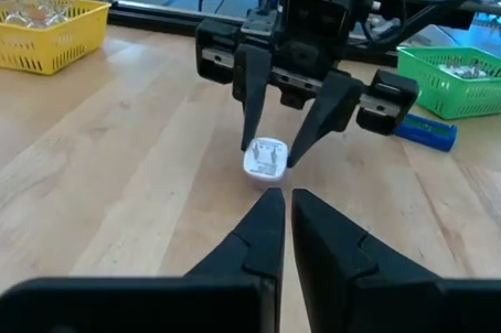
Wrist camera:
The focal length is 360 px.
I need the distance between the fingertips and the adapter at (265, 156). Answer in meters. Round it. 0.14 metres, roughly.
